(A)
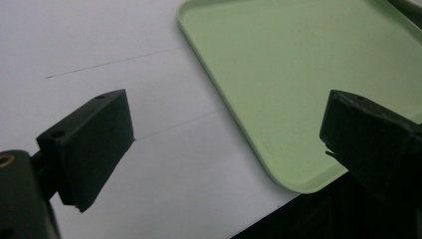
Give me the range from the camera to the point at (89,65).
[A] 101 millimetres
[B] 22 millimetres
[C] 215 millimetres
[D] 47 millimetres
[C] 215 millimetres
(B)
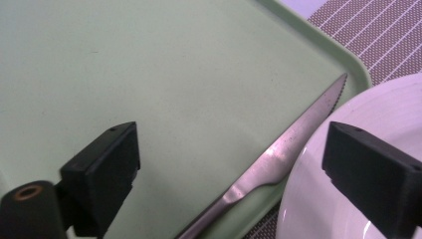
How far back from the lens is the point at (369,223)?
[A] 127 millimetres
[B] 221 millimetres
[A] 127 millimetres
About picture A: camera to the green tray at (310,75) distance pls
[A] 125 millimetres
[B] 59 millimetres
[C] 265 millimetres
[C] 265 millimetres
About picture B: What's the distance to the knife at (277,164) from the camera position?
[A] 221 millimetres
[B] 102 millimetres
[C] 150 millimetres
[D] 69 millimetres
[C] 150 millimetres
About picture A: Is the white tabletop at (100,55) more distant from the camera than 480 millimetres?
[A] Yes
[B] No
[B] No
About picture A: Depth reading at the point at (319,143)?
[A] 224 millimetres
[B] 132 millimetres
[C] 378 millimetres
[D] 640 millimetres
[A] 224 millimetres
